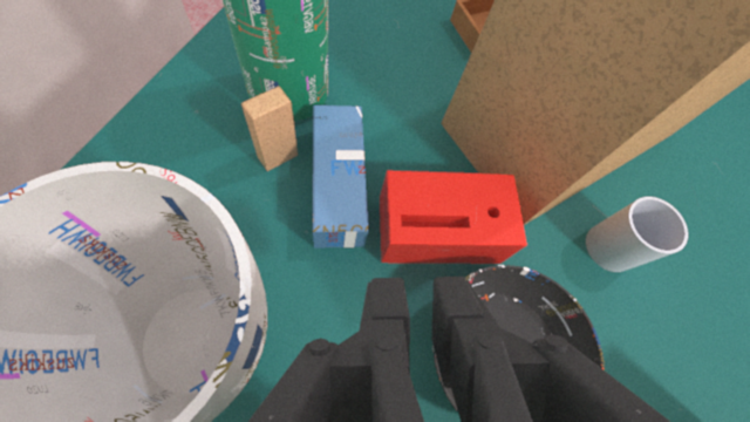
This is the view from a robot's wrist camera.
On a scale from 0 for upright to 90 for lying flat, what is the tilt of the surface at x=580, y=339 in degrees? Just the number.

20

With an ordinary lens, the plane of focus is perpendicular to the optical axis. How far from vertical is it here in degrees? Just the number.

66

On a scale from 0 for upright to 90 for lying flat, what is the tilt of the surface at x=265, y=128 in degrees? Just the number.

0

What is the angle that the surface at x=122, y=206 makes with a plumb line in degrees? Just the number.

2

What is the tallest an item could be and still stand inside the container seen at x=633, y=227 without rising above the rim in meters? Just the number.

0.04

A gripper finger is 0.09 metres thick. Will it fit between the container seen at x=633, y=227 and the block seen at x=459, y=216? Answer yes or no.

no

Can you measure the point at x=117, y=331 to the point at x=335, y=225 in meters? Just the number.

0.11

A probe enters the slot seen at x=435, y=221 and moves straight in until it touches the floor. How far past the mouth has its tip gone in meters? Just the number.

0.01

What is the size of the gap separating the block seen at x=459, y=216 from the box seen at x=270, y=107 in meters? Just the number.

0.06

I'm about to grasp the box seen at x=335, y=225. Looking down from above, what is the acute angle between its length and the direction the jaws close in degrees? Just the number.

88

